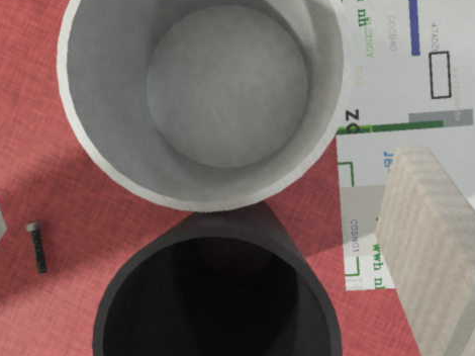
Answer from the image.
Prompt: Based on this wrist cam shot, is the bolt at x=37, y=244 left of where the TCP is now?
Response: yes

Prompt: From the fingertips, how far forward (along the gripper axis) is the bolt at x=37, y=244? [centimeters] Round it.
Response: ~10 centimeters

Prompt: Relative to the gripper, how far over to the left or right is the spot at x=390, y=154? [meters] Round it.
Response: right by 0.09 meters

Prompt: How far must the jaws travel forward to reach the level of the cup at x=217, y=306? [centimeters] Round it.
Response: ~6 centimeters

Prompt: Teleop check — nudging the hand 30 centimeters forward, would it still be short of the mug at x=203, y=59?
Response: no

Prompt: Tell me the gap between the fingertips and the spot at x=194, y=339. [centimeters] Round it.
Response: ~11 centimeters

